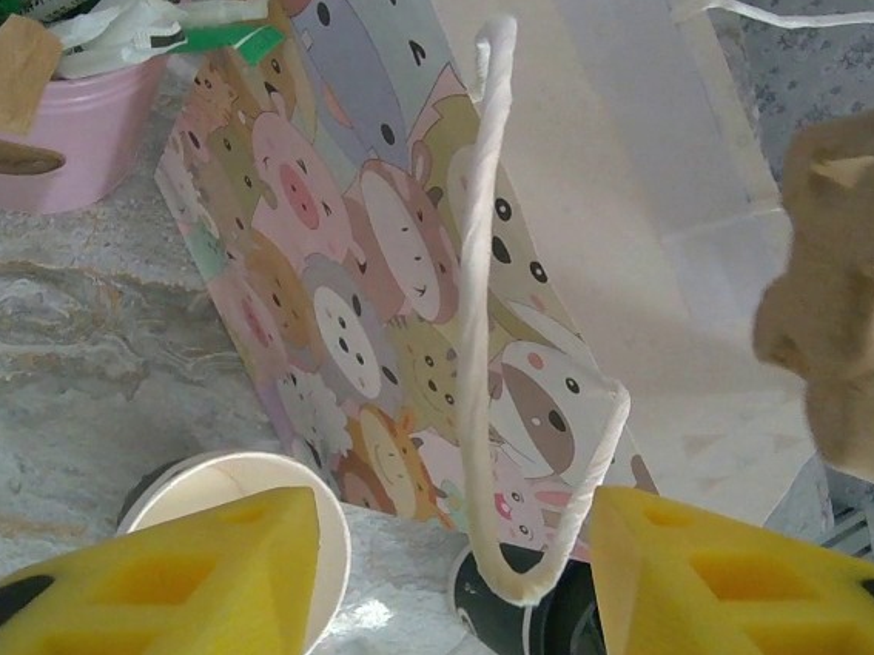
To grasp the paper bag at (312, 176), the jaws have to slide left.
The end effector points straight at the pink cup after shifting 153 mm to the left and 19 mm up.
The camera is separated from the pink cup by 245 mm.
The gripper's remaining advance to be level with the paper bag at (312, 176) is 132 mm.
